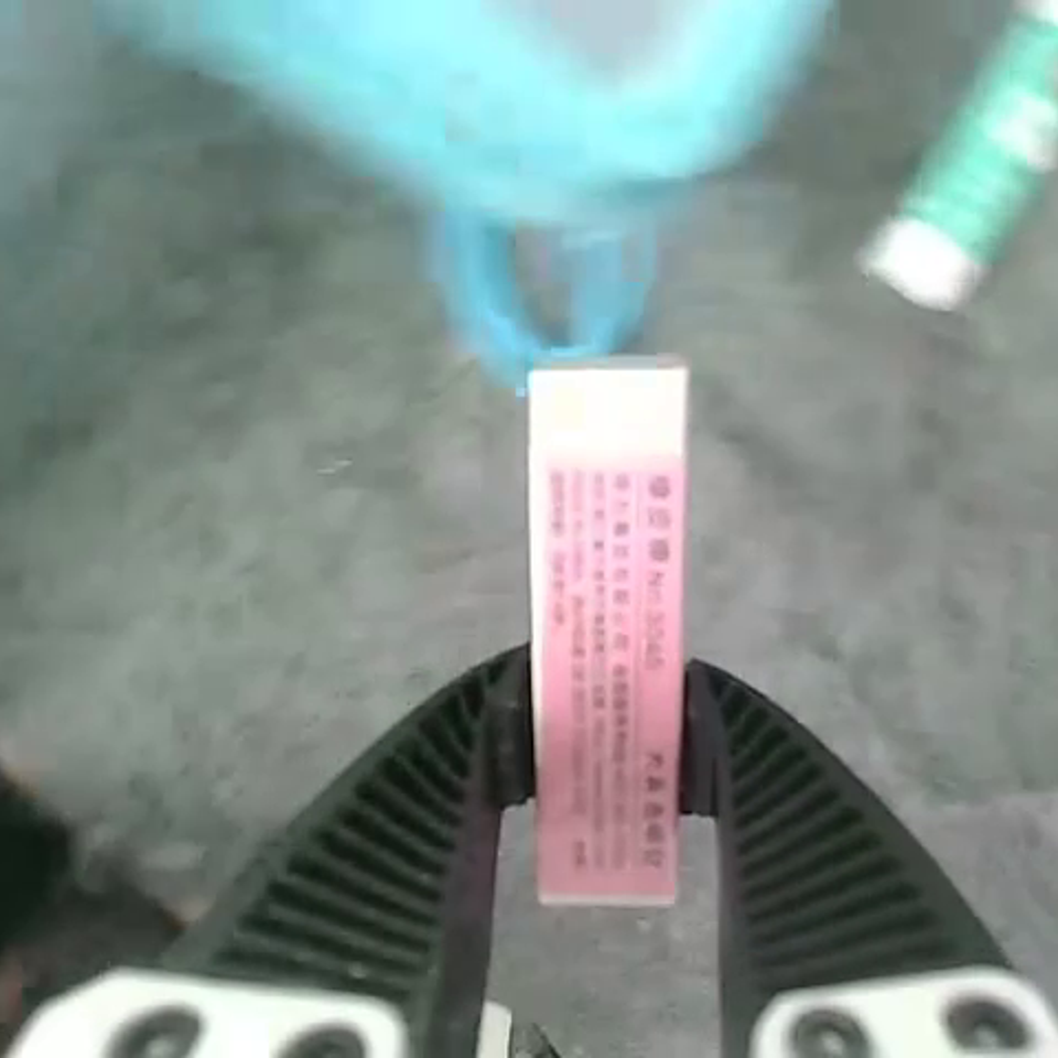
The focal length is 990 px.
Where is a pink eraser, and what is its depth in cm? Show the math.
Location: (609, 571)
Edge pixels: (609, 360), (609, 904)
Apparent size = 904 - 360 = 544 px
Real size ≈ 6.7 cm
Distance = focal length * real size / apparent size = 990 * 6.7 / 544 = 12.2 cm
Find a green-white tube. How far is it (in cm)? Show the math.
Location: (1012, 142)
Edge pixels: (963, 101), (1056, 164)
Apparent size = sqrt((1056 - 963)^2 + (164 - 101)^2) = 112 px
Real size ≈ 2.6 cm
Distance = focal length * real size / apparent size = 990 * 2.6 / 112 = 23.0 cm
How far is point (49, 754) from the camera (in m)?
0.25
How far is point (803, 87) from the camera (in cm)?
22.0
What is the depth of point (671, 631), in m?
0.12
